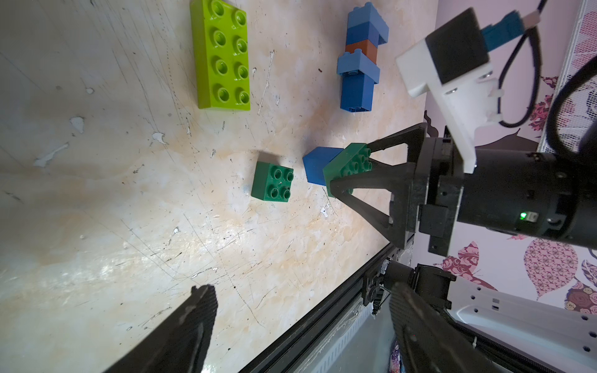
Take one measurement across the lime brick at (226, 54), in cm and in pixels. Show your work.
Physical size ≈ 3.5 cm
Edges: (194, 56), (247, 54)
Size in the image = sqrt((247 - 194)^2 + (56 - 54)^2) = 53 px
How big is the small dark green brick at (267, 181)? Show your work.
Physical size ≈ 3.5 cm
Edges: (254, 179), (290, 186)
Size in the image = sqrt((290 - 254)^2 + (186 - 179)^2) = 37 px
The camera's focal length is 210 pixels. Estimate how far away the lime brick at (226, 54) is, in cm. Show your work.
Distance from the camera = focal length * physical size / size in the image = 210 * 3.5 / 53 = 13.9 cm
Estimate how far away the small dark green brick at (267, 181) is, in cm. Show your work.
Distance from the camera = focal length * physical size / size in the image = 210 * 3.5 / 37 = 19.9 cm
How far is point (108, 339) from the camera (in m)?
0.128
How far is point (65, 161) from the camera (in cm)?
10.5
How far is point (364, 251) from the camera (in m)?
0.422
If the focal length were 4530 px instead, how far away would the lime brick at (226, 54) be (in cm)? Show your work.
Distance from the camera = focal length * physical size / size in the image = 4530 * 3.5 / 53 = 299.2 cm
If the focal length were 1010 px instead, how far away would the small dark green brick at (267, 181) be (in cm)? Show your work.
Distance from the camera = focal length * physical size / size in the image = 1010 * 3.5 / 37 = 95.5 cm
